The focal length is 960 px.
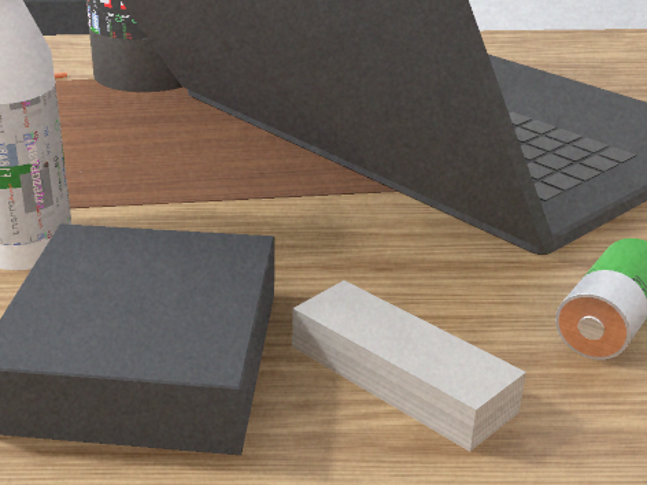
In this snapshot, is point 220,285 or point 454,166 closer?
point 220,285

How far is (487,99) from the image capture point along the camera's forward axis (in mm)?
421

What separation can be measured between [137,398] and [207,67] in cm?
32.2

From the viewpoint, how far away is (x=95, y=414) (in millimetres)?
368

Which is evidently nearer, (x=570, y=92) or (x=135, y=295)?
(x=135, y=295)

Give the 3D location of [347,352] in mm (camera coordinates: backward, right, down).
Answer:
(-413, 10, 47)

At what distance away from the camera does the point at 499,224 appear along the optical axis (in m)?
0.521

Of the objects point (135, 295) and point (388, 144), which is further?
point (388, 144)

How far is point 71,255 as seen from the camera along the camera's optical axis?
43.7 cm

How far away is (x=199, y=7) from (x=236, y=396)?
0.280m

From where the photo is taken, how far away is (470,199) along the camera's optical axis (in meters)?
0.520

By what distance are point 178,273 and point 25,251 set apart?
10.7cm

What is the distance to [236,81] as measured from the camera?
617mm

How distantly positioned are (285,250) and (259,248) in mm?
69

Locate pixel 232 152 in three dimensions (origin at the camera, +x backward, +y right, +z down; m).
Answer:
(-0.622, -0.059, -0.058)

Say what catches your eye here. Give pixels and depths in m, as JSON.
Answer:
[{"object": "battery", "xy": [613, 299], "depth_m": 0.424}, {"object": "box", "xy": [132, 340], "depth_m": 0.380}, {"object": "bottle", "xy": [4, 113], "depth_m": 0.447}, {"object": "laptop", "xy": [394, 76], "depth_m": 0.462}]

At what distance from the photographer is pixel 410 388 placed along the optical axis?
39.3 centimetres

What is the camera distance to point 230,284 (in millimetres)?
419
